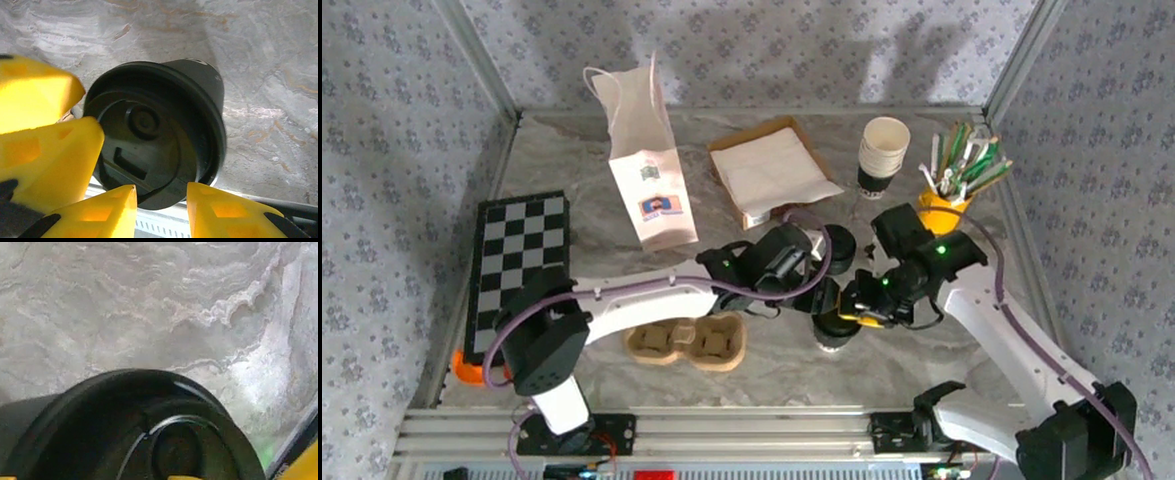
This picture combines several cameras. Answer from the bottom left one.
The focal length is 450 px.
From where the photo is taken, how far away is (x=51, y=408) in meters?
0.110

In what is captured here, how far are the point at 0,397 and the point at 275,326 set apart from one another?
0.234 metres

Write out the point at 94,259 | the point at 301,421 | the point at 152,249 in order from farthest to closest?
the point at 301,421
the point at 152,249
the point at 94,259

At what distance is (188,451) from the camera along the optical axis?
0.119m

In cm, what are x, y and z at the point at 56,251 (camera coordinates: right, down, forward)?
(-5.6, -5.9, 23.3)

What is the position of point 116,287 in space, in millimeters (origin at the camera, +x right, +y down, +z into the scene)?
(-25, -43, 260)

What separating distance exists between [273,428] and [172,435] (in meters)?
0.255

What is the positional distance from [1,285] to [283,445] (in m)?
0.250

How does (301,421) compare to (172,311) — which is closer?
(172,311)

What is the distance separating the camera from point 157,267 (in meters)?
0.284

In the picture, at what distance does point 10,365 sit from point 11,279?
0.044 meters

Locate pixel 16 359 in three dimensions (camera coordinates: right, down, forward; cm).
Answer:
(-7.1, 0.0, 21.4)

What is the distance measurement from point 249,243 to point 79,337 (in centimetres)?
17.5

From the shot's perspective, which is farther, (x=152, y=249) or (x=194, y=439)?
(x=152, y=249)

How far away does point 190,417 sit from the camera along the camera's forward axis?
119 millimetres

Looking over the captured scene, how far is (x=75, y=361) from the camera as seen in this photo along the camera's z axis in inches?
9.35

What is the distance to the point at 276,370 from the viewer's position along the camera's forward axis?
1.191 feet

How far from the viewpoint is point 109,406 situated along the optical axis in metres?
0.113

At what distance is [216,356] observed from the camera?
0.316 metres

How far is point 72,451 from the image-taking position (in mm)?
103

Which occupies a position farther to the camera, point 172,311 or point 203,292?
point 203,292

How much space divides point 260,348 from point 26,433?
0.884 ft

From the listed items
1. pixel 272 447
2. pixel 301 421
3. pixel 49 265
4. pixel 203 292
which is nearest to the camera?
pixel 49 265
